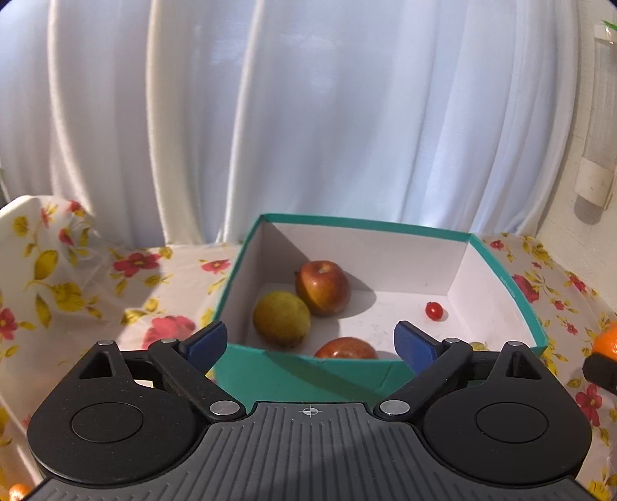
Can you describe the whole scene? A box with teal outer sides and a white interior sits on a cloth with red and yellow flowers, holding a few round pieces of produce. Pale curtains hang behind it, and a black gripper reaches in from the bottom of the view.
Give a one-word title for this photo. Produce
Tell me how far into the scene the surface at (254, 26) sits, measured from the camera. A rough figure will do. 274mm
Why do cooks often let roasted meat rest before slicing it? Resting helps the meat hold on to its juices when it is cut.
Tell me the distance from the camera to the cherry tomato at pixel (435, 310). A rough figure will do. 352mm
Depth estimate for the point at pixel (282, 318), please. A rough figure will do. 288mm
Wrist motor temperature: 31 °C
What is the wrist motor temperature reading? The wrist motor temperature is 31 °C.
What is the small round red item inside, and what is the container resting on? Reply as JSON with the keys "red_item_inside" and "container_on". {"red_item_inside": "box", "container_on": "floral cloth"}
